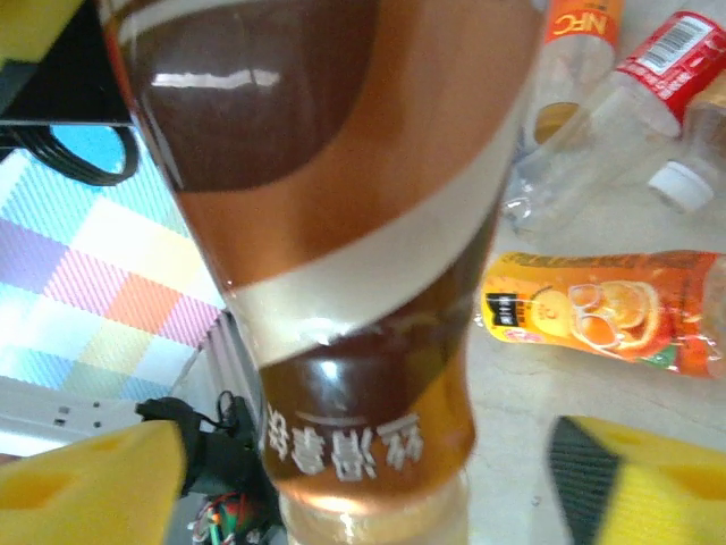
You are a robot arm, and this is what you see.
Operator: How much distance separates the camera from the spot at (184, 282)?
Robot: 28.3 inches
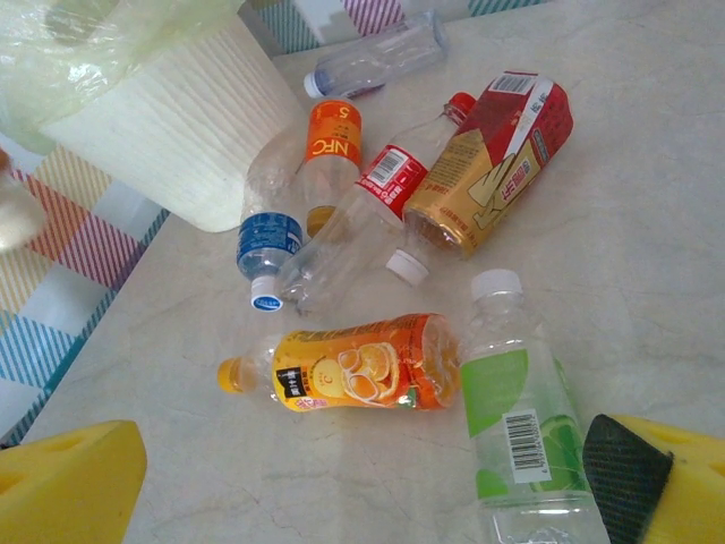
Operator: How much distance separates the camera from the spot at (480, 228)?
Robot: 12.9 inches
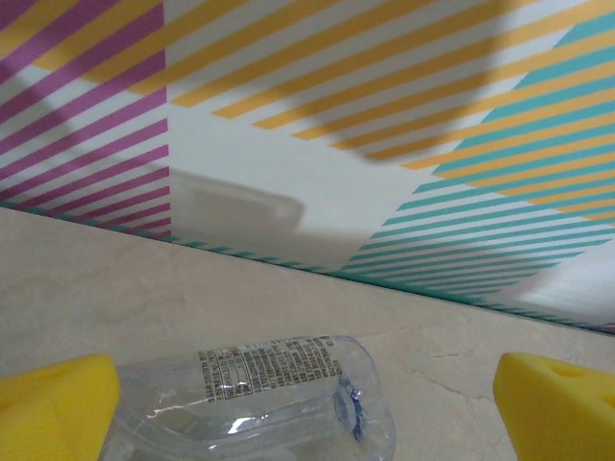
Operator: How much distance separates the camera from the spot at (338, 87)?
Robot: 3.9 inches
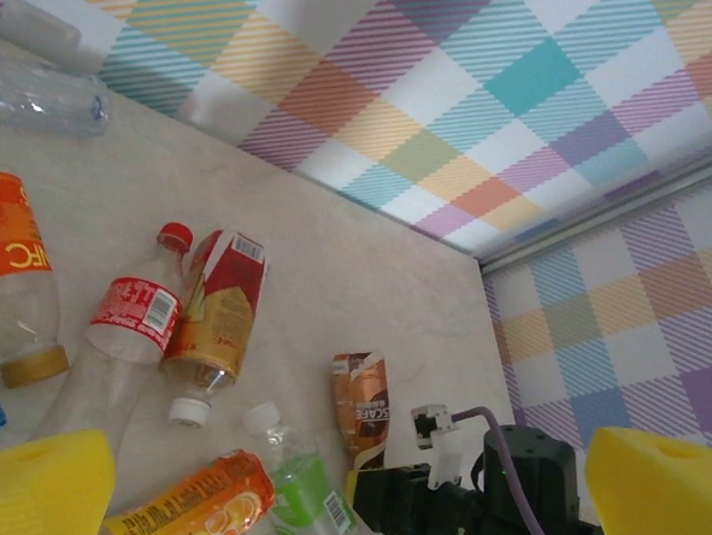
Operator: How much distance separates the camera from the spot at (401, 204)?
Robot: 30.7 inches
